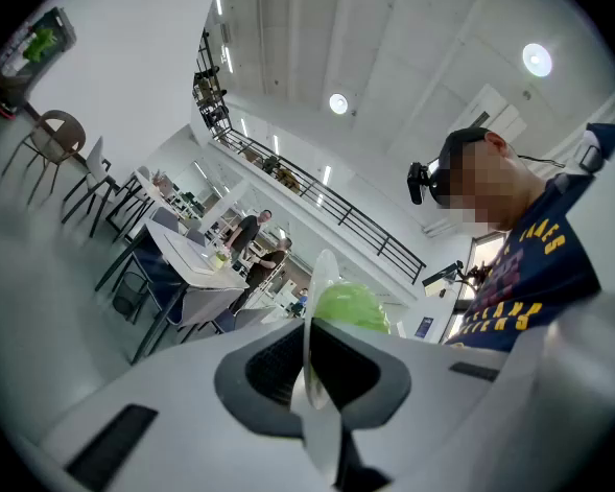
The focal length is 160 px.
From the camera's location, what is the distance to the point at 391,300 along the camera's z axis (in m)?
3.896

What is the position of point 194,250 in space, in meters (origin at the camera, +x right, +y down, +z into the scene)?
(-0.922, 0.037, 1.135)

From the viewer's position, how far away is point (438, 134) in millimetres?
2750

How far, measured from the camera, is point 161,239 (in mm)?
763

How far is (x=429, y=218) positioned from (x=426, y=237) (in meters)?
0.591

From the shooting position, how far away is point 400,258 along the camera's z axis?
387.5cm

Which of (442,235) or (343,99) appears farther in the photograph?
(442,235)

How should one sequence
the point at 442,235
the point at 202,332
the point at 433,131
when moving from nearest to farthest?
the point at 202,332, the point at 433,131, the point at 442,235

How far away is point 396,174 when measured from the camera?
412.9 centimetres

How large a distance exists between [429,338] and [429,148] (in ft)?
14.724

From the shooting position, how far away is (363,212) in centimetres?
423.3

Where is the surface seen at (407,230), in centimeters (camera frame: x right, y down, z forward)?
(293.9, -45.2, 416.8)

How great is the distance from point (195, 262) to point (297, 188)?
3822 millimetres

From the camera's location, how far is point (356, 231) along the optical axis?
3950 millimetres

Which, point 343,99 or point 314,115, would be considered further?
point 314,115

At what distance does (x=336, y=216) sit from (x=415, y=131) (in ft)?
10.369

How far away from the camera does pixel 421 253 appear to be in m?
3.964

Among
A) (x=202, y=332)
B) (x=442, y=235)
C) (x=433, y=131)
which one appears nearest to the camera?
(x=202, y=332)

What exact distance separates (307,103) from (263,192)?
129.24 inches

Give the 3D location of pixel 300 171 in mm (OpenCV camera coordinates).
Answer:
(-211, -2132, 4270)

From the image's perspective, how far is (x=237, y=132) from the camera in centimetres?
447.2

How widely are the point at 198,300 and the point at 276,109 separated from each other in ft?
20.539

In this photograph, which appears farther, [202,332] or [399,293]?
[399,293]
